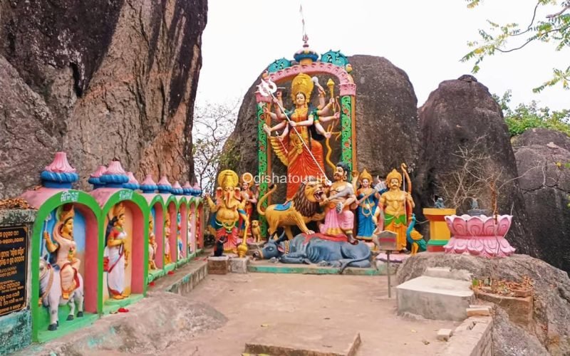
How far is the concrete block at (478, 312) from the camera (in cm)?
499.2
